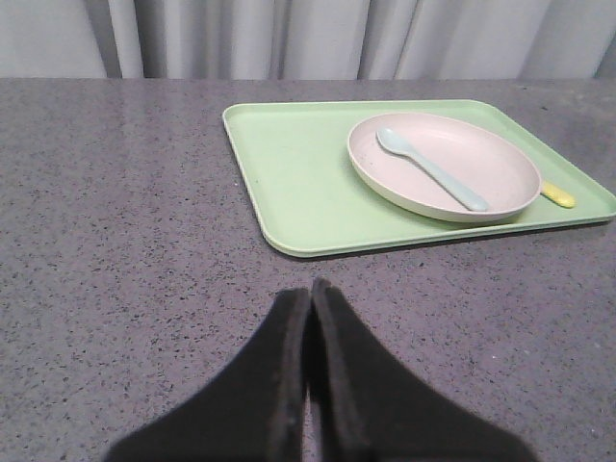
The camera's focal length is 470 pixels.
Input: The point at (172,130) is it farther from camera than the point at (477,418)?
Output: Yes
Input: i need the depth for the point at (486,195)
Answer in a sentence.
Output: Its depth is about 0.475 m.
Input: Hey, which is nearer the camera, the point at (301,174) or the point at (180,99)? Tell me briefly.
Output: Going with the point at (301,174).
Input: What's the depth to the point at (238,142)? Tell me briefly.
Output: About 0.510 m from the camera.
Input: distance camera the point at (143,127)
Tell me briefly.
Output: About 0.513 m.
